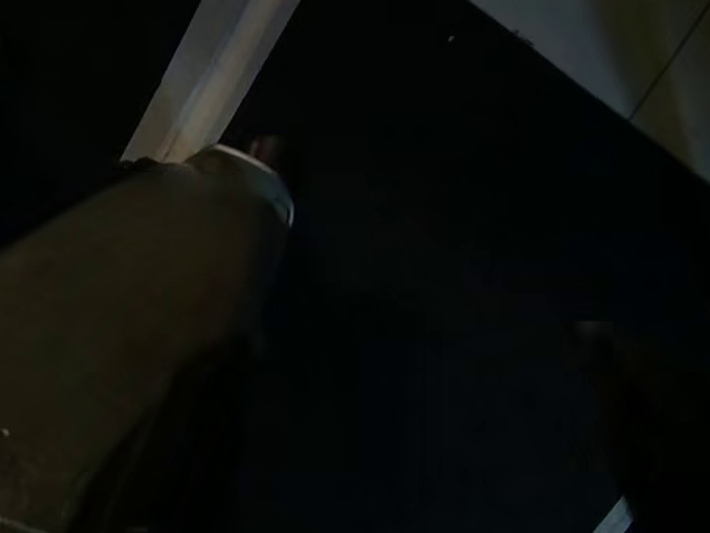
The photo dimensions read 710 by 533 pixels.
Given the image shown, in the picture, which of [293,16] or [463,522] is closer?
[293,16]

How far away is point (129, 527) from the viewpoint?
72 millimetres

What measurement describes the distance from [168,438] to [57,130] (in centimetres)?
58.2

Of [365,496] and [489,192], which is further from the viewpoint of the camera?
[365,496]

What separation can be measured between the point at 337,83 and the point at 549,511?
0.55 metres

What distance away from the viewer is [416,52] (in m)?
0.60

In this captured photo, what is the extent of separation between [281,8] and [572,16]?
28.1 cm

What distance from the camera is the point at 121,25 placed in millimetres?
563

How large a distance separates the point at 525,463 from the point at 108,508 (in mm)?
730

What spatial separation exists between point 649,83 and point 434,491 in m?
0.50

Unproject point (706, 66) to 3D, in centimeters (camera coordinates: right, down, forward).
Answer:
(35.7, -20.3, 62.9)

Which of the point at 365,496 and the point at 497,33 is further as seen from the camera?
the point at 365,496

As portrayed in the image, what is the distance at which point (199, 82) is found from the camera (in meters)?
0.59

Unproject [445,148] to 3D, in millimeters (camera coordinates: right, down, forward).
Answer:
(91, -117, 625)

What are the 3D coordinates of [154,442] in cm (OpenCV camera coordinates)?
(-2.5, 2.2, 8.0)

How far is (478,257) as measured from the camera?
66.2 cm

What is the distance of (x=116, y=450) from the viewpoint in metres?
0.08

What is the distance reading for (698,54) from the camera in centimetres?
62.6

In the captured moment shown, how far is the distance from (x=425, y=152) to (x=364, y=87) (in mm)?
88

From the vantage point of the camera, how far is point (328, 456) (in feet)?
2.34

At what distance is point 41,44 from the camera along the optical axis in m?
0.56
